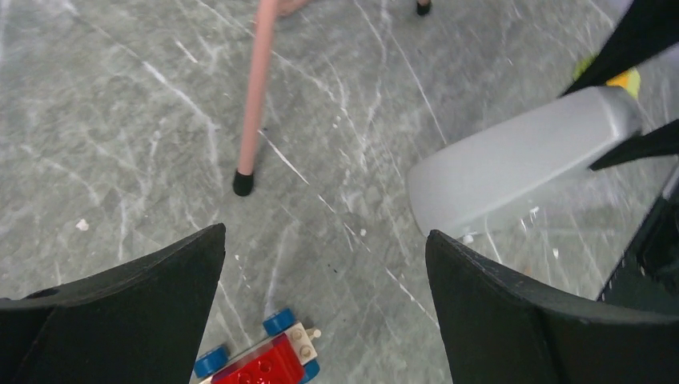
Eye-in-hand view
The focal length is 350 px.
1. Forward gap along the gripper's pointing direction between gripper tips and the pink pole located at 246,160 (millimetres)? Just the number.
137
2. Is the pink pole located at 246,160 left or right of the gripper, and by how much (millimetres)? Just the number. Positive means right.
-78
